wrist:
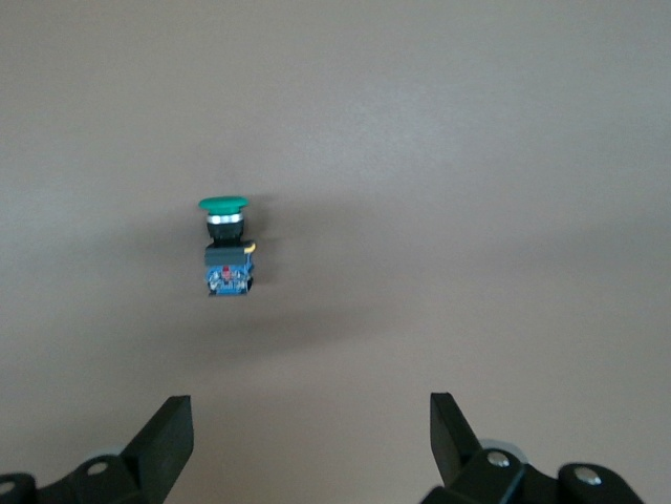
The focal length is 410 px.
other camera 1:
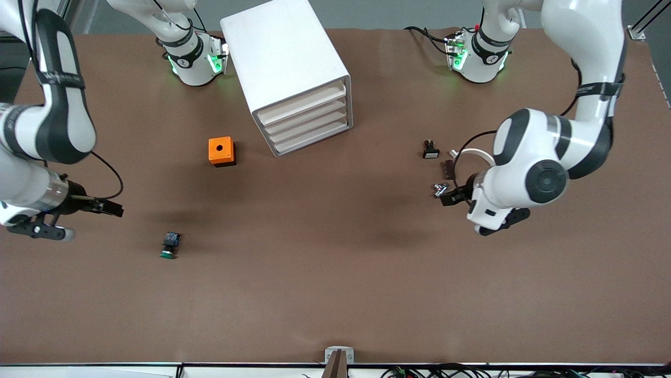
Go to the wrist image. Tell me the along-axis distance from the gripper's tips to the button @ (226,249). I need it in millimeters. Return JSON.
{"answer_mm": 172}
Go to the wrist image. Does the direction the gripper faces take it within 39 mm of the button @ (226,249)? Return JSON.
{"answer": false}
